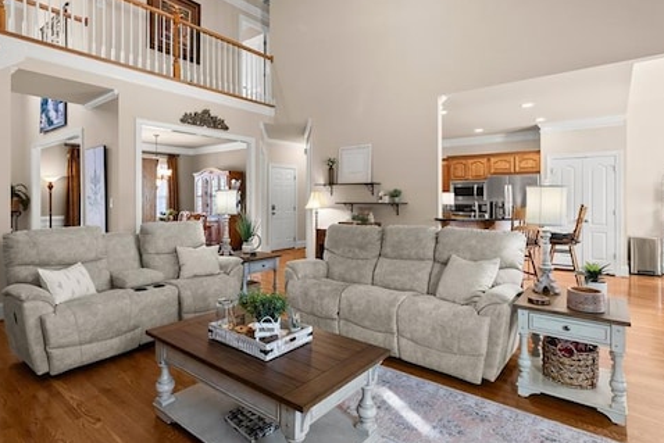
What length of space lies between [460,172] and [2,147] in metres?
7.61

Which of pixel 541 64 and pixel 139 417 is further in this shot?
pixel 541 64

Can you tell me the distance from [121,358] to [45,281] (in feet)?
2.78

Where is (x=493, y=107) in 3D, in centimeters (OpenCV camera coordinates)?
(241, -171, 552)

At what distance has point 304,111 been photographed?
642 centimetres

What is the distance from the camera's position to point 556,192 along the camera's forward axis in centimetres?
261

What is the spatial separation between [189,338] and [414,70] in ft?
14.8

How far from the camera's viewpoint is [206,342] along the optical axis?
7.02 ft

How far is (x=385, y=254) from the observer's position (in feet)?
12.0

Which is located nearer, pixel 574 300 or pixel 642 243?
pixel 574 300

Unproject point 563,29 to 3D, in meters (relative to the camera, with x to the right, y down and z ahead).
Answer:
(2.50, -2.08, 3.96)

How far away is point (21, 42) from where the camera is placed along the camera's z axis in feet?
13.0

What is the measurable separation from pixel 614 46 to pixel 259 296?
4238 millimetres

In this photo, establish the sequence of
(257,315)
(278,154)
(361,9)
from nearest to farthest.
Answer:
(257,315)
(361,9)
(278,154)

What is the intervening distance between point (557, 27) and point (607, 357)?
335cm

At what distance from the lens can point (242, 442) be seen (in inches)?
76.8

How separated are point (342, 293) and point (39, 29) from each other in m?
6.29

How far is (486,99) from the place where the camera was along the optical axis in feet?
16.7

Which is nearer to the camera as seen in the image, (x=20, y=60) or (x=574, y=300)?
(x=574, y=300)

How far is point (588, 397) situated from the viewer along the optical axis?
7.68 ft

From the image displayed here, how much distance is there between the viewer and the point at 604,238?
6.29 metres

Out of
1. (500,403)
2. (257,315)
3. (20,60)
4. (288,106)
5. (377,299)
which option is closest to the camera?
(257,315)

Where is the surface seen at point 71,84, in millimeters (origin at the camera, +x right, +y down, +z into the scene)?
(-3206, -1701, 4493)
